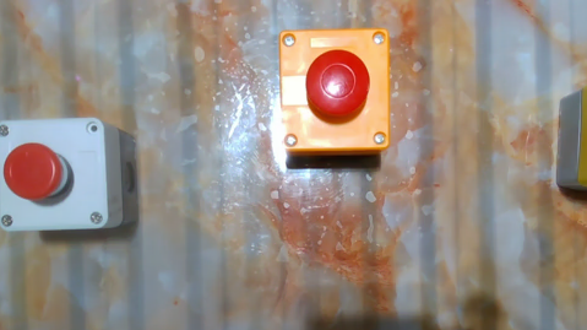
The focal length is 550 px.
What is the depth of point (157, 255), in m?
0.431
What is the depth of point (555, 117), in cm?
42.8
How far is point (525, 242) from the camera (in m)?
0.430
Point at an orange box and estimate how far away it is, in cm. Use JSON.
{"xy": [319, 134], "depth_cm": 36.4}
